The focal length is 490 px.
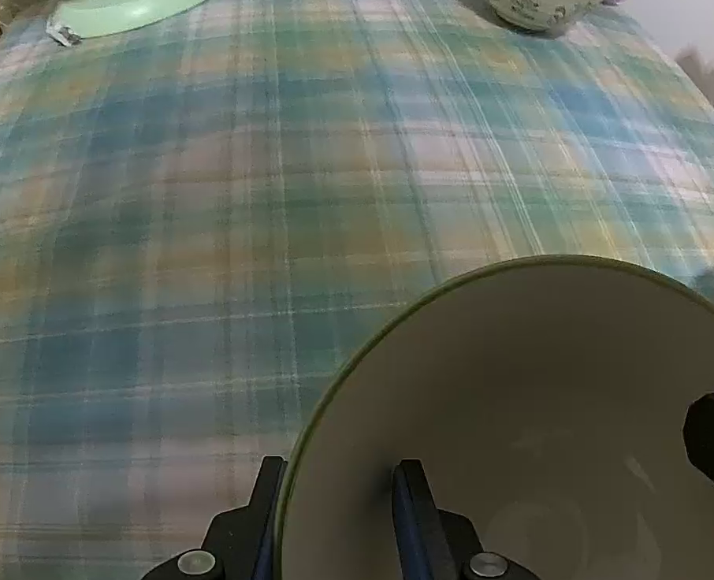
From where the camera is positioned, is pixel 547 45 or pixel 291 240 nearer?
pixel 291 240

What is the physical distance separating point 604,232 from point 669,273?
49 mm

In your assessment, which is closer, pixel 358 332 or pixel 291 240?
pixel 358 332

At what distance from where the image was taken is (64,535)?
149 millimetres

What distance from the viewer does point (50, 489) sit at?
15.8 centimetres

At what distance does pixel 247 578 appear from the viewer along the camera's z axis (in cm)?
7.1

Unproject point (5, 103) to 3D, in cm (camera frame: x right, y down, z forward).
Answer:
(-27.1, -15.7, 28.7)

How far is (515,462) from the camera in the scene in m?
0.124

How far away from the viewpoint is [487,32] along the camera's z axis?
0.368 meters

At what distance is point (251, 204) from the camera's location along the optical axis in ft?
0.790

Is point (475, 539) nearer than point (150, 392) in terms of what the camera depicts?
Yes

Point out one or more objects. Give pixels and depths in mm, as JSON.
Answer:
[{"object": "plaid table", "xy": [255, 190], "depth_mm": 246}, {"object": "cream bowl", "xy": [555, 395], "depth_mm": 123}]

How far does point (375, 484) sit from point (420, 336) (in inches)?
1.42

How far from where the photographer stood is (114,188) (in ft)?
0.796

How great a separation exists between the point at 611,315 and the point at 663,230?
8.07 inches

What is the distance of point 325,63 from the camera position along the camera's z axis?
1.033ft

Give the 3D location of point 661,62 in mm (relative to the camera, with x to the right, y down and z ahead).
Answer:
(324, -253, 404)

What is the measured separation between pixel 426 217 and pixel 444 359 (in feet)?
0.469
